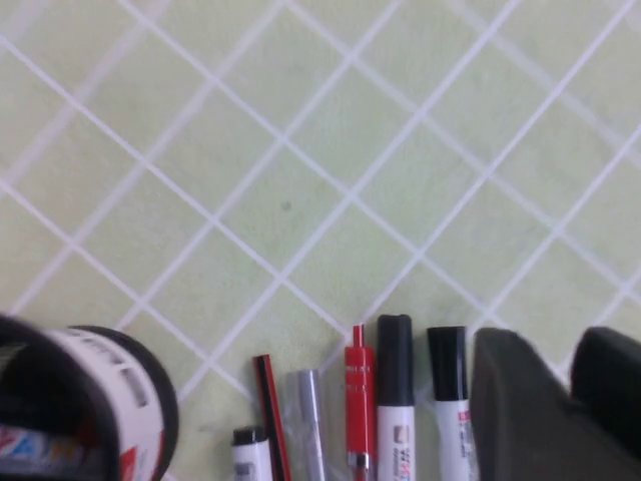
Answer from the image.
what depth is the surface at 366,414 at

Looks like 24.5 centimetres.

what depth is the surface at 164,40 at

Looks like 26.6 centimetres.

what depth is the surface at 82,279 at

Looks like 26.4 centimetres.

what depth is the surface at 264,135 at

Looks like 26.6 centimetres.

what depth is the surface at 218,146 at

Looks like 26.6 centimetres.

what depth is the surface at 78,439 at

Looks like 20.8 centimetres.

